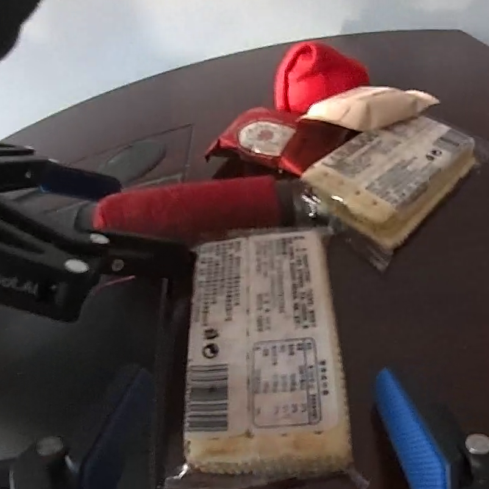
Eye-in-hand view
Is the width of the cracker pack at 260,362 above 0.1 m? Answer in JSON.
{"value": false}
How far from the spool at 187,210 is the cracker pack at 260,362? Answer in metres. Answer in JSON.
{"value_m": 0.085}
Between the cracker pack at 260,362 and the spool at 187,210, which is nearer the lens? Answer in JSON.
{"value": "cracker pack"}
